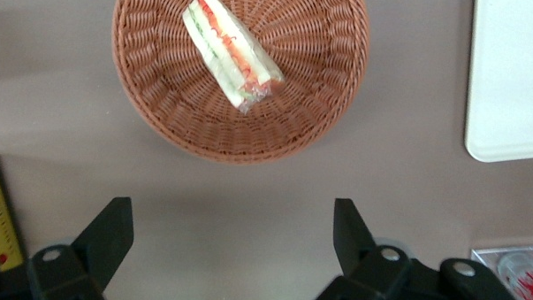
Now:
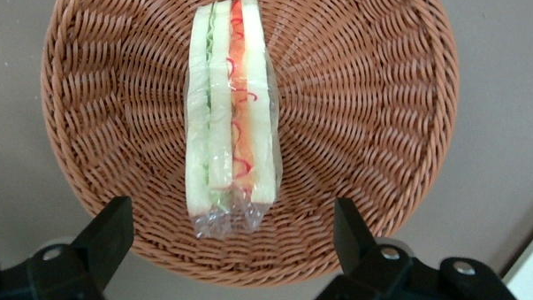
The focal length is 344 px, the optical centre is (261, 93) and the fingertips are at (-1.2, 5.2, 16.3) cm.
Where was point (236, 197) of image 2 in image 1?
[252, 87]
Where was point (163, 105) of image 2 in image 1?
[200, 79]
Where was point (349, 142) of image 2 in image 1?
[315, 56]
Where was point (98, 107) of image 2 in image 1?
[168, 102]
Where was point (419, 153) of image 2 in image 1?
[353, 48]
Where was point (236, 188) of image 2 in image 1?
[249, 82]
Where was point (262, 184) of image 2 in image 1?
[260, 73]
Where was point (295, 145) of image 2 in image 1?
[284, 69]
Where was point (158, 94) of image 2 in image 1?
[193, 75]
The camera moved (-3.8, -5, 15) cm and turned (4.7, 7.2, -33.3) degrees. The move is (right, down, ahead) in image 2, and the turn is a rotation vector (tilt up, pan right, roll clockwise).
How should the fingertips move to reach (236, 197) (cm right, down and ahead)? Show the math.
In image 1: (252, 87)
Lens distortion: small
Without the rotation = (252, 87) rotated by (-4.7, -7.2, 33.3) degrees = (208, 97)
Shift in y = 97 − 197 = -100 px
Pixels from centre = 97 − 93 = 4 px
Depth = (focal length × move down − pixels from centre × move ahead) ÷ shift = (344 × (-5) − 4 × 15) ÷ (-100) = (-1720 − 60) ÷ (-100) = -1780 ÷ (-100) = 17.8 cm
Right of the camera = (x − centre x) × depth ÷ focal length = (236 − 261) × 17.8 ÷ 344 = -1.3 cm
Down from the camera = (y − centre y) × depth ÷ focal length = (197 − 93) × 17.8 ÷ 344 = 5.4 cm
From the fingertips = (right, down, depth) − fingertips = (-1.3, 5.4, 17.8) − (-1.2, 5.2, 16.3) = (-0.1, 0.2, 1.5) cm
Between the fingers? maybe
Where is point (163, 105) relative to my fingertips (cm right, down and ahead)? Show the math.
In image 1: (200, 79)
Lens distortion: small
Without the rotation = (200, 79) rotated by (-4.7, -7.2, 33.3) degrees = (167, 61)
Shift in y = 61 − 105 = -44 px
Pixels from centre = 61 − 93 = -32 px
Depth = (focal length × move down − pixels from centre × move ahead) ÷ shift = (344 × (-5) − (-32) × 15) ÷ (-44) = (-1720 − (-480)) ÷ (-44) = -1240 ÷ (-44) = 28.2 cm
Right of the camera = (x − centre x) × depth ÷ focal length = (163 − 261) × 28.2 ÷ 344 = -8.0 cm
Down from the camera = (y − centre y) × depth ÷ focal length = (105 − 93) × 28.2 ÷ 344 = 1.0 cm
From the fingertips = (right, down, depth) − fingertips = (-8.0, 1.0, 28.2) − (-1.2, 5.2, 16.3) = (-6.8, -4.2, 11.9) cm
Between the fingers? no
